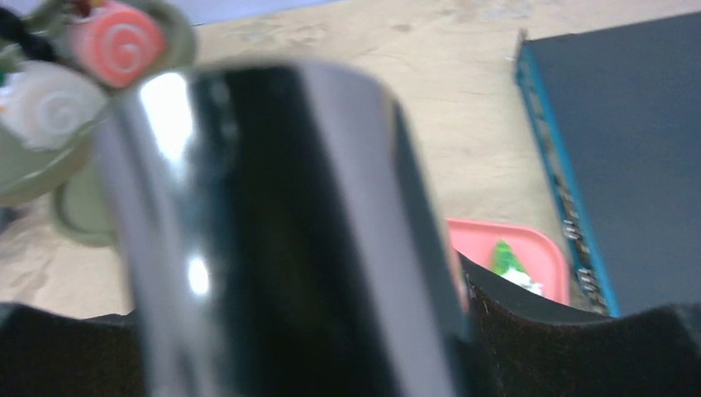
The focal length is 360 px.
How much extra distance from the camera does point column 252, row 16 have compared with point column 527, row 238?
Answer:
About 20.8 centimeters further away.
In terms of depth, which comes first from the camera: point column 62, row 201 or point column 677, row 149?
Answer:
It's point column 677, row 149.
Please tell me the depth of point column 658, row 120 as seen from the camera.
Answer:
Roughly 27.8 centimeters from the viewpoint.
